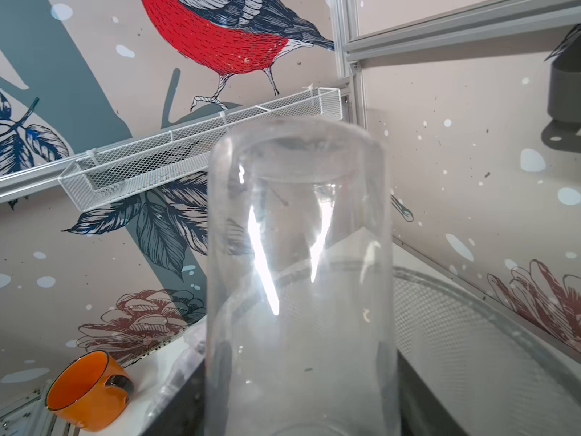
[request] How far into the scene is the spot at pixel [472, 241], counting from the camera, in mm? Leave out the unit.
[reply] 457
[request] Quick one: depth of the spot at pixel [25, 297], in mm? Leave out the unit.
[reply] 463
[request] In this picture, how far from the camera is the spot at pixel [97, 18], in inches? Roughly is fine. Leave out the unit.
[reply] 15
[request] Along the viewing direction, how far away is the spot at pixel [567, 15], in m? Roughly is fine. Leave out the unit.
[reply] 0.22
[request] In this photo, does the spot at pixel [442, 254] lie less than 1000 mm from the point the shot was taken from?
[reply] yes
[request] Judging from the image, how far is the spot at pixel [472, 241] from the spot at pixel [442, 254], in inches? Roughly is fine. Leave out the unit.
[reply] 3
